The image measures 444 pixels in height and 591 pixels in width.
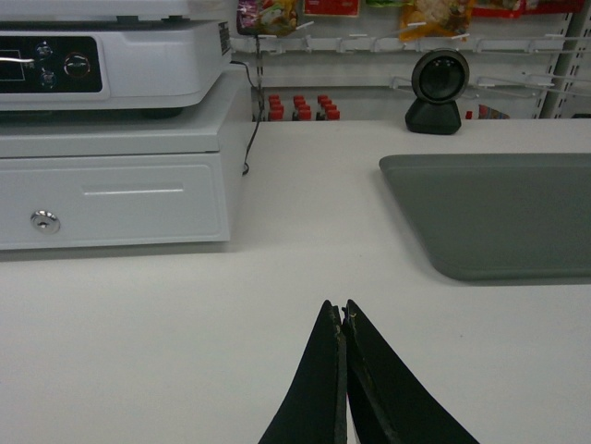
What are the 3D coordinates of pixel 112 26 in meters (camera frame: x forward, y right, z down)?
(0.269, -0.139, -0.146)

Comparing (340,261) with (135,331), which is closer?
(135,331)

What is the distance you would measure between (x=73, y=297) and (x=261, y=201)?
0.212 m

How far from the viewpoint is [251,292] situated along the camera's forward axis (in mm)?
292

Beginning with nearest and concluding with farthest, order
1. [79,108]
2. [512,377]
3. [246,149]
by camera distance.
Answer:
1. [512,377]
2. [79,108]
3. [246,149]

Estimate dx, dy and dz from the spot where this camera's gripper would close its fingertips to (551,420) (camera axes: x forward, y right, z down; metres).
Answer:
(0.100, 0.127, 0.083)

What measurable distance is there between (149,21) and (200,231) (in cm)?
16.8

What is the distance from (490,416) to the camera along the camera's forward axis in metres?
0.202

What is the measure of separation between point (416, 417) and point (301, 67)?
45.54 inches

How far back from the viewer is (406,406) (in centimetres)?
6.5

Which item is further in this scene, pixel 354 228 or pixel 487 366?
pixel 354 228

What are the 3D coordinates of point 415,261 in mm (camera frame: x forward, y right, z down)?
(327, 98, 30)

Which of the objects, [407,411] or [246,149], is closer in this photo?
[407,411]

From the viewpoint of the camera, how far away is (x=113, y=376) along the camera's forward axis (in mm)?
224

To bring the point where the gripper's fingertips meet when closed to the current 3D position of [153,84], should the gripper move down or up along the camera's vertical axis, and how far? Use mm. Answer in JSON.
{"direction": "up", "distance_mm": 126}

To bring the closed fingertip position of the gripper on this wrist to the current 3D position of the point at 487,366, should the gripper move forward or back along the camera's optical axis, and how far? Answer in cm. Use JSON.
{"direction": "forward", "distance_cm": 13.1}

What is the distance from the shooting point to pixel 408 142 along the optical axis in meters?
0.621

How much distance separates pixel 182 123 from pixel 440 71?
498 mm

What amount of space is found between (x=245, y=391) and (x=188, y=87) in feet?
0.702

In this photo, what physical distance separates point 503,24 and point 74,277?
4.069ft

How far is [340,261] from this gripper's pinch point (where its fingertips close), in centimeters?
22.9

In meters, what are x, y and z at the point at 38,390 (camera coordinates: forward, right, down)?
(0.216, -0.155, 0.096)

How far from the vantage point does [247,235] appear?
0.365 m

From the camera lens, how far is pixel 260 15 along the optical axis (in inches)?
38.72

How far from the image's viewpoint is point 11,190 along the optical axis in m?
0.285

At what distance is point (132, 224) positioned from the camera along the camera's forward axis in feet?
1.016

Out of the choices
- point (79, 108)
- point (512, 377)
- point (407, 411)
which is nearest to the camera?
point (407, 411)
